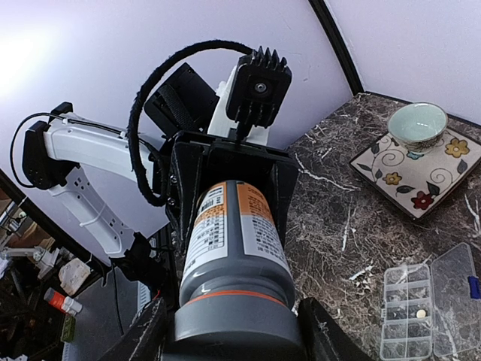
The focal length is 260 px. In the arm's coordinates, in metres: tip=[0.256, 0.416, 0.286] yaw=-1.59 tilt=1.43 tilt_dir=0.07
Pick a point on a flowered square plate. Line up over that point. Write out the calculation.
Flowered square plate: at (416, 182)
Where the gripper would land: (234, 311)
Offset right in the image ≈ 0.206 m
Offset up in the image ≈ 0.252 m
Image right, in the arm's axes = (cos(yaw), sin(yaw)) = (cos(-1.59), sin(-1.59)) = (-0.019, -1.000)
Image up, in the arm's axes = (-sin(yaw), cos(yaw)) = (1.000, -0.019)
Move = offset right × image right + offset up × image up = 0.206 × (-0.019, -1.000) + 0.252 × (1.000, -0.019) = (0.248, -0.211) m
Goal = tip + move = (0.256, 0.416) + (0.248, -0.211) = (0.504, 0.205) m
Distance to move = √(0.248² + (-0.211)²) = 0.326 m
Lined up before moving (within 0.02 m)? 0.326 ≥ 0.02, so no
